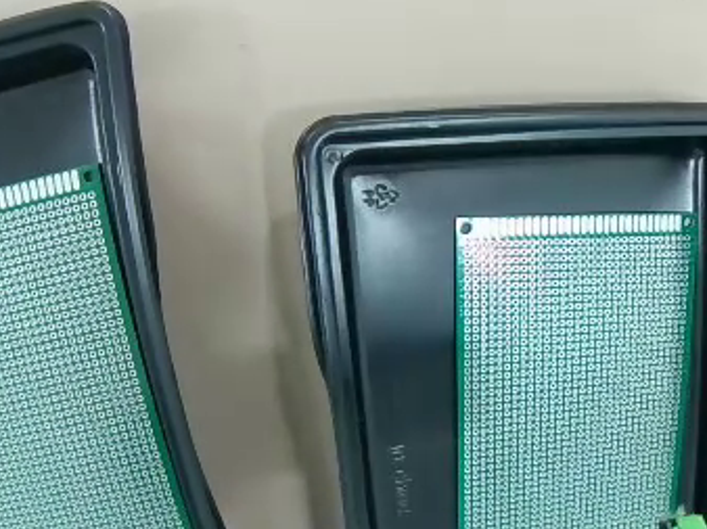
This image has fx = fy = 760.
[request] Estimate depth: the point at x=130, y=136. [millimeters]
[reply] 170 millimeters, roughly.
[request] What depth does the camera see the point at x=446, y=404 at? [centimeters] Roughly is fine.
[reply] Roughly 22 centimeters from the viewpoint.
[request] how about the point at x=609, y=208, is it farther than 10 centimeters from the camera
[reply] yes
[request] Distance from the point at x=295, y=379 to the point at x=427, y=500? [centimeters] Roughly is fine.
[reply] Roughly 6 centimeters.
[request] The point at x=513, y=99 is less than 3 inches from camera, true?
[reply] no
